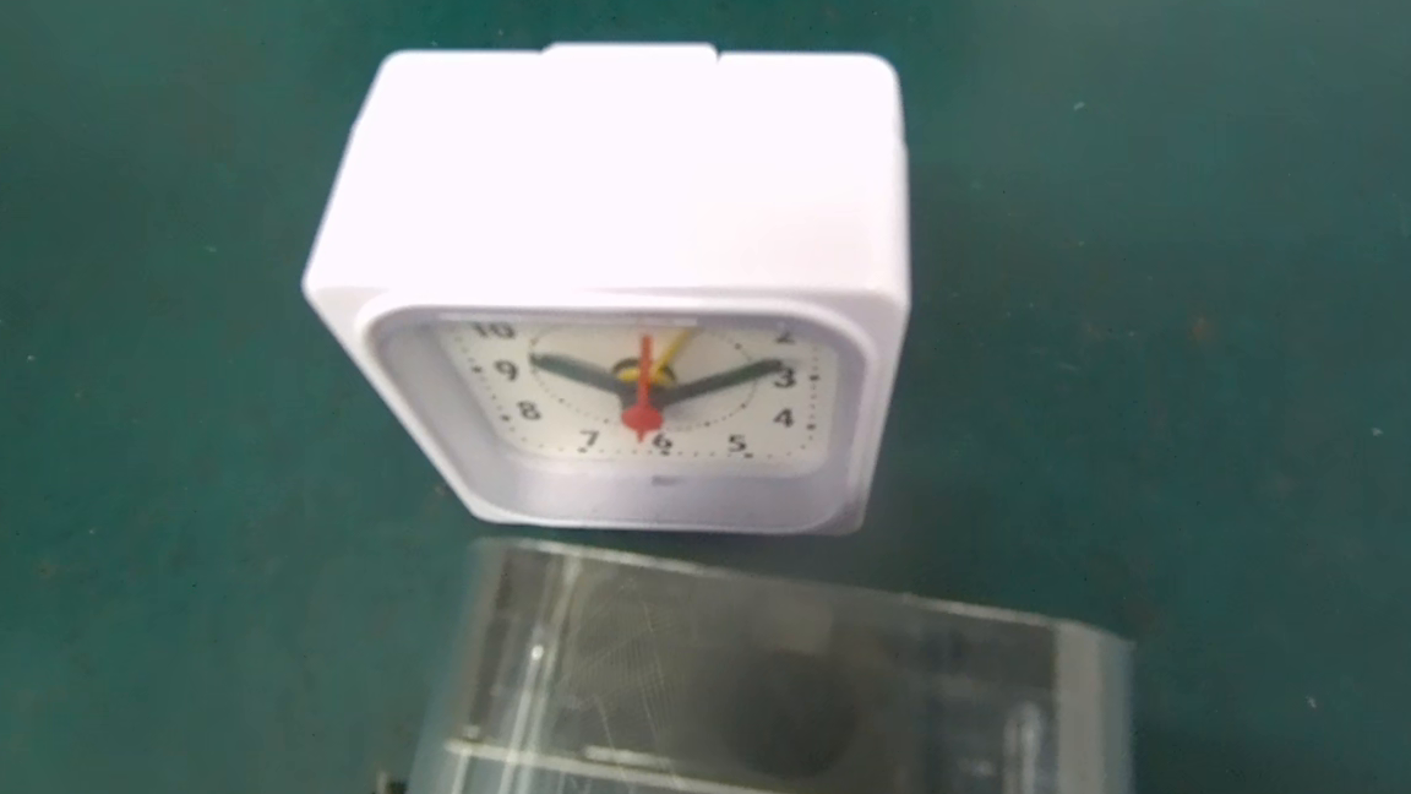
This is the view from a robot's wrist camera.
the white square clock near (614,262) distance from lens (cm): 8.3
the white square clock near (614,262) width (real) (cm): 6.2
